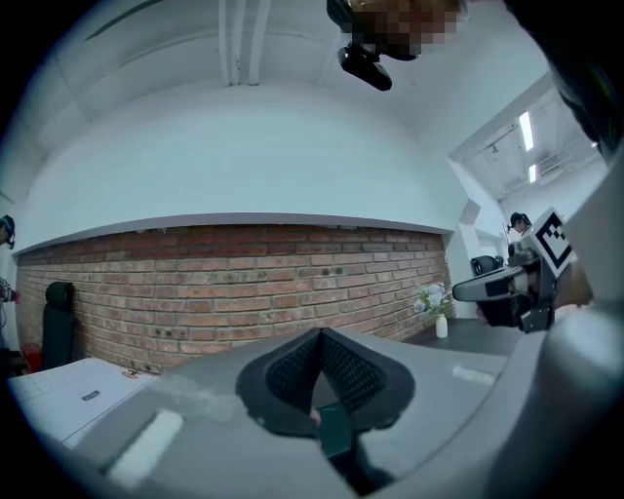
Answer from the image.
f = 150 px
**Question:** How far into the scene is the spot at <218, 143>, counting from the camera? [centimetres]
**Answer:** 52.3 cm

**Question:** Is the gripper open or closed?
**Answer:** Closed, with fingertips touching

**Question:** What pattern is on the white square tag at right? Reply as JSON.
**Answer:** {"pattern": "black and white blocky fiducial marker"}

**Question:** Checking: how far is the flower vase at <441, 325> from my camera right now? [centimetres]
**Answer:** 56.8 cm

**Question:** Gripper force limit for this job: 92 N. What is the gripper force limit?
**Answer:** 92 N

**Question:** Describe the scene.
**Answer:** This is a fisheye view of a bright indoor room with white upper walls and ceiling above a long brick section. Black gripper fingers are in the foreground, with a white surface to the left and a small vase of pale flowers to the right. People are partly visible near the edges, and another gripper-like device with a square marker is on the right.

